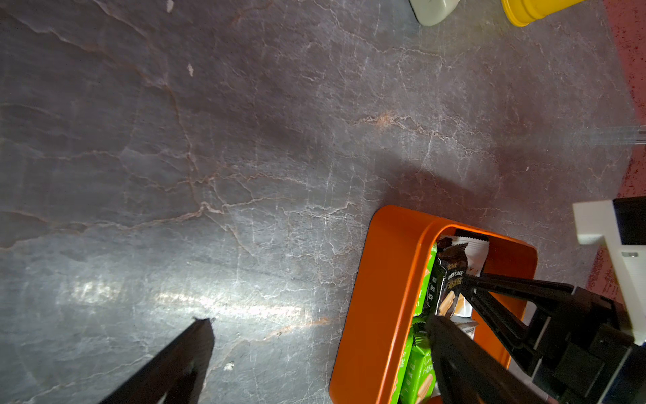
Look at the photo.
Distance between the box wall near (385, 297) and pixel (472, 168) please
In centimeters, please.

The box wall near (385, 297) and pixel (472, 168) are 18.4 cm apart.

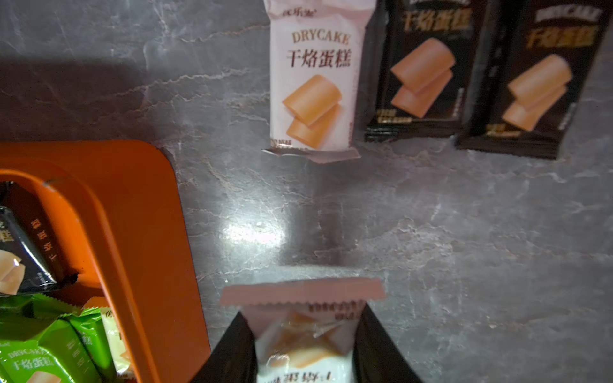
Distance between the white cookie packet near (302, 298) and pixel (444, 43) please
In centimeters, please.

The white cookie packet near (302, 298) and pixel (444, 43) are 12.4 cm apart.

